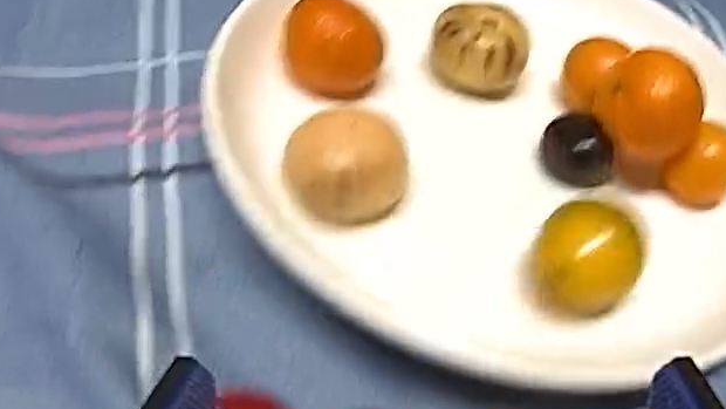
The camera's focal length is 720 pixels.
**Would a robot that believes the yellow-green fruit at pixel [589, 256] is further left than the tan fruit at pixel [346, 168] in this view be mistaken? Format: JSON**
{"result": "yes"}

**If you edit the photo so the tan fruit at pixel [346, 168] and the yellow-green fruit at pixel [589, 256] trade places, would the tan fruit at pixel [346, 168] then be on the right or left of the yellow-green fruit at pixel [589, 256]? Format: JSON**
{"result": "right"}

